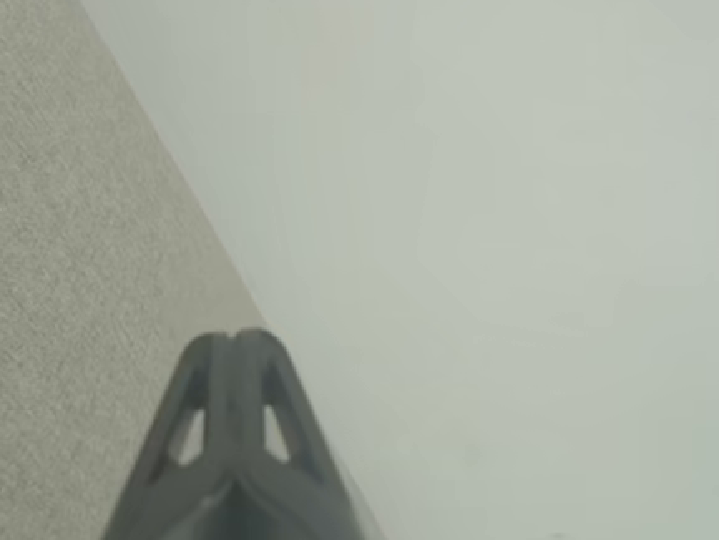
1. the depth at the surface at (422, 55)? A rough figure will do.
The surface at (422, 55) is at a depth of 617 millimeters.
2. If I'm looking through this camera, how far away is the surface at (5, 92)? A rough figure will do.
The camera sees the surface at (5, 92) at a depth of 282 millimeters.
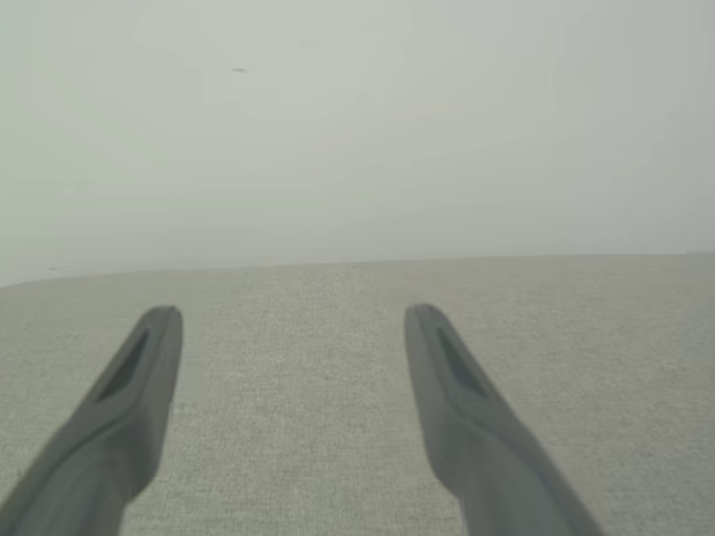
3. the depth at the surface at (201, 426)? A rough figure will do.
The surface at (201, 426) is at a depth of 311 millimeters.
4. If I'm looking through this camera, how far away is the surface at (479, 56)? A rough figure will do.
The camera sees the surface at (479, 56) at a depth of 621 millimeters.
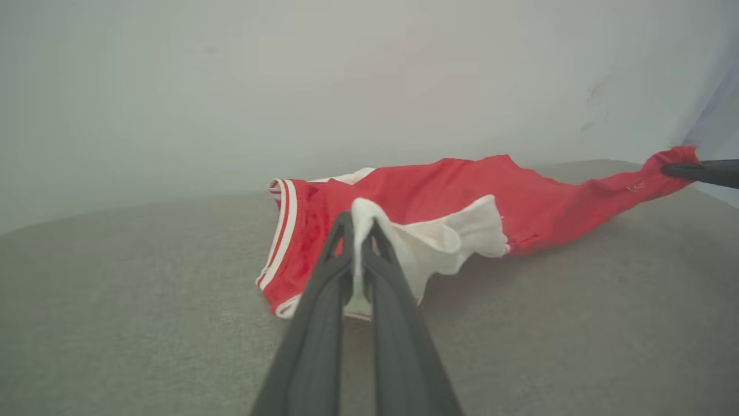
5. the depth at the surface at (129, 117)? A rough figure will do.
The surface at (129, 117) is at a depth of 438 millimeters.
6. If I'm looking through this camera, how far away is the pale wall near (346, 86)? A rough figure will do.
The camera sees the pale wall near (346, 86) at a depth of 502 millimeters.
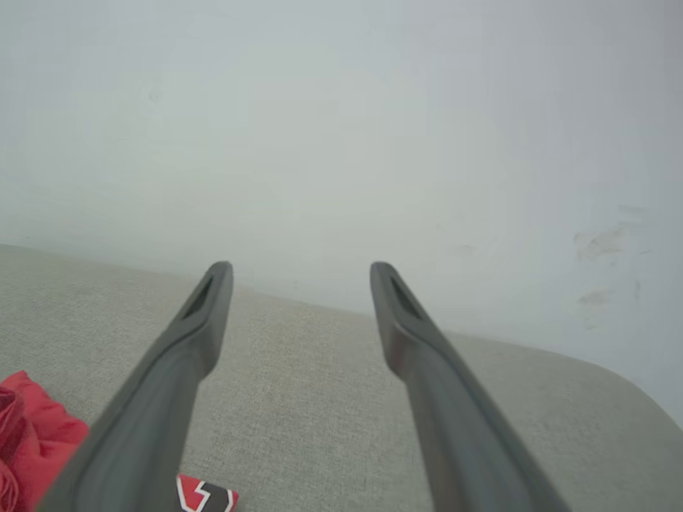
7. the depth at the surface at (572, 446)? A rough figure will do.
The surface at (572, 446) is at a depth of 324 millimeters.
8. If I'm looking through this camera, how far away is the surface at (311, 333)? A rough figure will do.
The camera sees the surface at (311, 333) at a depth of 412 millimeters.
